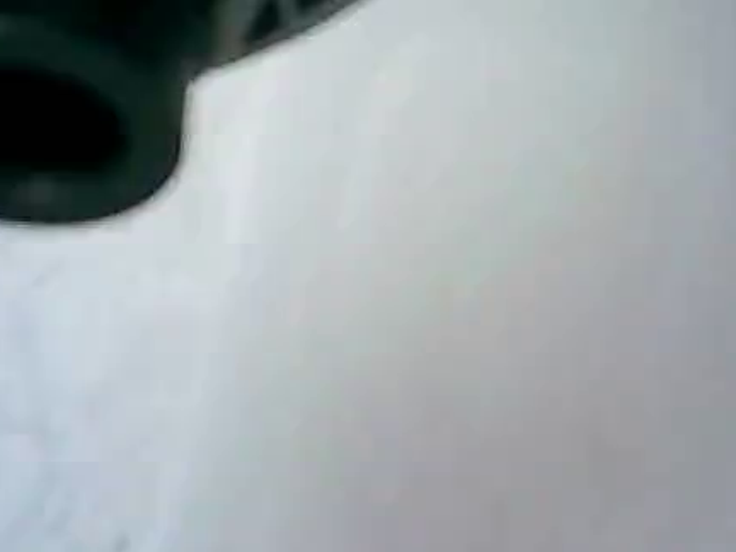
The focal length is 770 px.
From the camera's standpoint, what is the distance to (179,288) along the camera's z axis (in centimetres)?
26.7

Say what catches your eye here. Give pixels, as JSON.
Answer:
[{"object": "black sleeve", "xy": [21, 120]}]

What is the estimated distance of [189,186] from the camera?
27.3 centimetres

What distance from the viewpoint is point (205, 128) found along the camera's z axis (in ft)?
0.903

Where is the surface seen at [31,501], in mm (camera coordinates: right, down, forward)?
(-109, 74, 256)

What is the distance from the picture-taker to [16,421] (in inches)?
10.26

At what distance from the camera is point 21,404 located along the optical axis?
0.262 m

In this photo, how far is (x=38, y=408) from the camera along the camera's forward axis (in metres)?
0.261

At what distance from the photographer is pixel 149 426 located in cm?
26.0

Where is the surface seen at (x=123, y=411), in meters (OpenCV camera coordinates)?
(-0.081, 0.045, 0.261)

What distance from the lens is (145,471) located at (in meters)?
0.258
